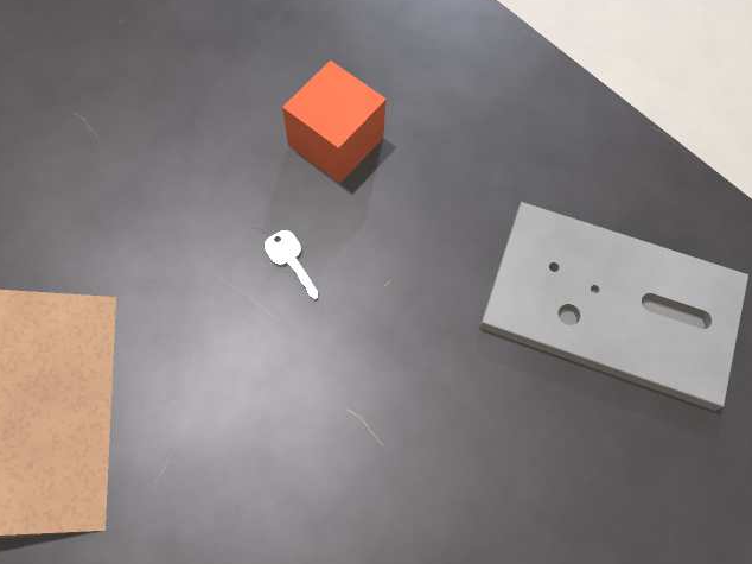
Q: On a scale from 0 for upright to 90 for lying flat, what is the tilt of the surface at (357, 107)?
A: around 90 degrees
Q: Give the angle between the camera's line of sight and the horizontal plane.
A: around 69 degrees
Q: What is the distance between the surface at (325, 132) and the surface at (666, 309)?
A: around 8 inches
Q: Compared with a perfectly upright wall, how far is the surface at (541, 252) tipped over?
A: around 90 degrees
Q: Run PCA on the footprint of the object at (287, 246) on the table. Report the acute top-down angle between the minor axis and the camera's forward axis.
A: around 57 degrees
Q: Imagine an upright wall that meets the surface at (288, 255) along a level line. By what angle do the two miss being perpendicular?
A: around 3 degrees
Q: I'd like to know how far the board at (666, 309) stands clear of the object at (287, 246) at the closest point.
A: around 4 inches
